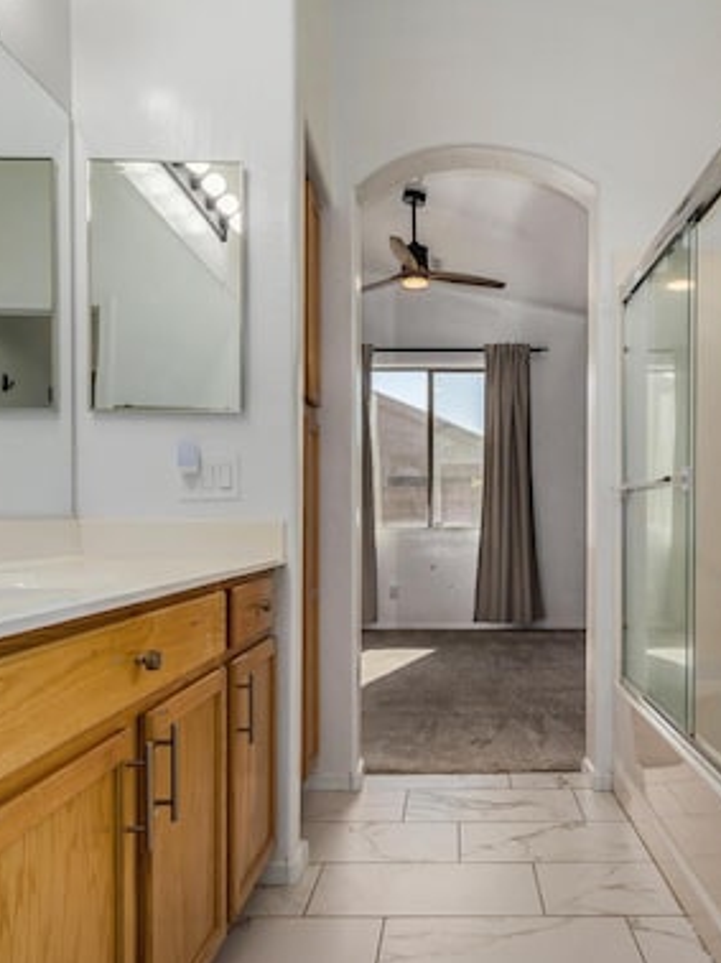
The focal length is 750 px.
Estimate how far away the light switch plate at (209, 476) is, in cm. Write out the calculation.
Edges: (178, 472), (240, 472)
Real size ≈ 16.1 cm
Apparent size = 240 - 178 = 62 px
Depth = focal length · real size / apparent size = 750 · 16.1 / 62 = 194.8 cm
